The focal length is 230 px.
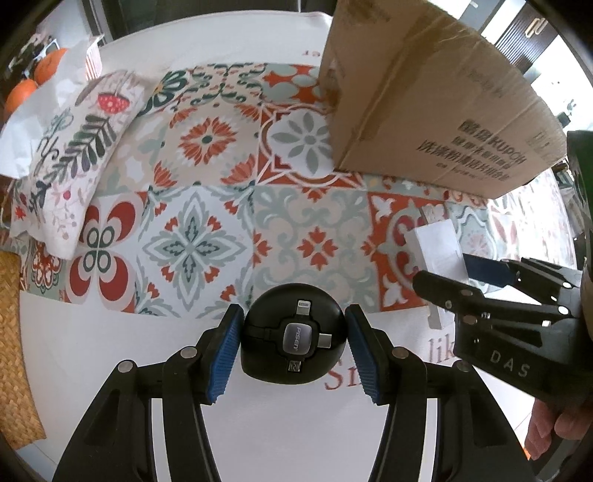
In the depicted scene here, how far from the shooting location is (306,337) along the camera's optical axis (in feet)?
0.335

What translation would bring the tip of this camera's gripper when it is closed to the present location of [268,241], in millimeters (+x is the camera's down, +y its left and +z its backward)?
(-42, 18, -30)

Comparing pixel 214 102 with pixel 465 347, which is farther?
pixel 214 102

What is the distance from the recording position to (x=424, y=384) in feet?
0.185

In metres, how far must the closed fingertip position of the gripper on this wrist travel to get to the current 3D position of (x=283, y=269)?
0.036

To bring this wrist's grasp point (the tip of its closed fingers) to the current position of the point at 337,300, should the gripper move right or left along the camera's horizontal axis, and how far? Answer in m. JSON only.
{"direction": "right", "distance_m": 0.031}

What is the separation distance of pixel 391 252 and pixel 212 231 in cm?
13.9

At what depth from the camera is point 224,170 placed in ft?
0.552

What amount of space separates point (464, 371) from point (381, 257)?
0.389ft

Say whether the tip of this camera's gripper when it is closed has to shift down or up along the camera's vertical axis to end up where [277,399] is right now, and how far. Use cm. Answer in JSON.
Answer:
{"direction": "down", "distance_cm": 6.9}

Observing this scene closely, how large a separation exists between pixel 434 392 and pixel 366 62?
170 mm

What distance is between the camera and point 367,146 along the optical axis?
0.472ft

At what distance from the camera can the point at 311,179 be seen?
0.579 feet

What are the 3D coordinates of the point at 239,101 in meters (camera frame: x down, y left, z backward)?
(-0.151, 0.054, -0.189)

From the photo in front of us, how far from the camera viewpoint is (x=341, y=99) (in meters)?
0.144

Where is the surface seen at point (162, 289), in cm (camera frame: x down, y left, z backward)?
(2.6, 9.5, -14.3)

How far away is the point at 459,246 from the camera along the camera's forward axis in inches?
5.67

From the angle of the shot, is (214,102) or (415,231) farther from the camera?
(214,102)

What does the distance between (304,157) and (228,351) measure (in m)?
0.157

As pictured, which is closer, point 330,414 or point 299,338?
point 299,338

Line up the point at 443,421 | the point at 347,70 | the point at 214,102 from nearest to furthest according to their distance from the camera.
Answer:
the point at 443,421
the point at 347,70
the point at 214,102

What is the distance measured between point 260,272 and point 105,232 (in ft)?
0.463

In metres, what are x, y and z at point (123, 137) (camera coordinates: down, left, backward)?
(-0.119, 0.177, -0.165)

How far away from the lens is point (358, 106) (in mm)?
120

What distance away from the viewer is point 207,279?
14.9 centimetres

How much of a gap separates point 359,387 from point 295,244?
0.119 metres

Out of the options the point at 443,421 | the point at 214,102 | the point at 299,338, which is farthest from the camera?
the point at 214,102
